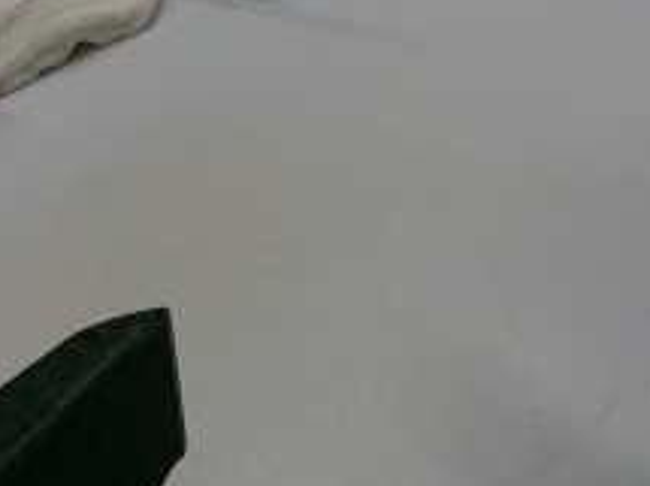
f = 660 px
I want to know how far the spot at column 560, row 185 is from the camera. Looks like 197mm.
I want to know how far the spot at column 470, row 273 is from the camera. Looks like 187mm.
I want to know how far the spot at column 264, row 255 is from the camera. Looks like 230mm.
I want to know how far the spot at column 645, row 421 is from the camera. Looks like 135mm.
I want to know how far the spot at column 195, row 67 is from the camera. Looks like 364mm.
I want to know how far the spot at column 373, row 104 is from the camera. Looks like 273mm.
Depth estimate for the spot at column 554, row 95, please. Roughly 231mm from the viewpoint.
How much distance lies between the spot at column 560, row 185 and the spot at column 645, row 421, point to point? Close to 85mm.
